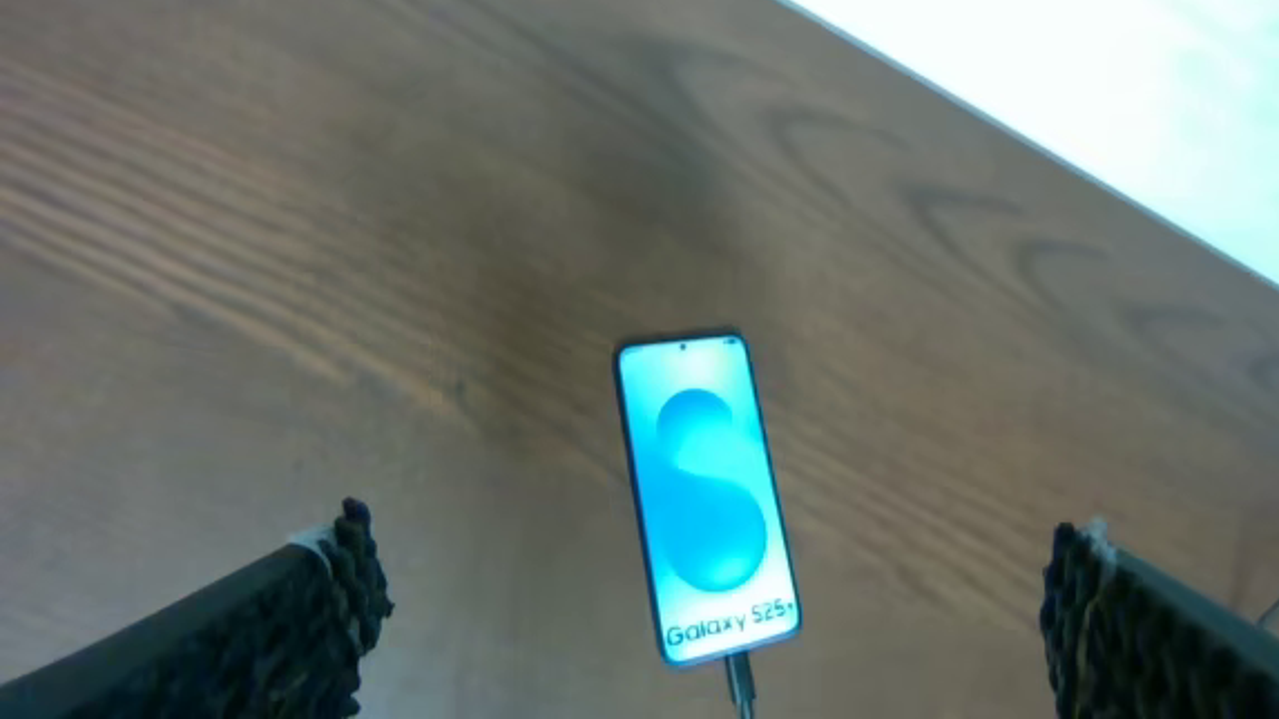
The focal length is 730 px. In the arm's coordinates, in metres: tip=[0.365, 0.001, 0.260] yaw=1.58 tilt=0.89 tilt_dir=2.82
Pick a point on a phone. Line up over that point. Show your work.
Phone: at (697, 441)
Going straight down, the gripper lands at: (492, 587)
Error right in the picture ≈ 0.092 m
Error up in the picture ≈ 0.072 m
Picture right, in the arm's axes = (cos(yaw), sin(yaw)) = (cos(1.58), sin(1.58)) = (-0.009, 1.000)
Picture up, in the arm's axes = (-sin(yaw), cos(yaw)) = (-1.000, -0.009)
Move = error right × picture right + error up × picture up = 0.092 × (-0.009, 1.000) + 0.072 × (-1.000, -0.009) = (-0.073, 0.091) m
Goal = tip + move = (0.365, 0.001) + (-0.073, 0.091) = (0.292, 0.092) m
Distance to move = √((-0.073)² + 0.091²) = 0.117 m
Lined up before moving (within 0.02 m)? 0.117 ≥ 0.02, so no
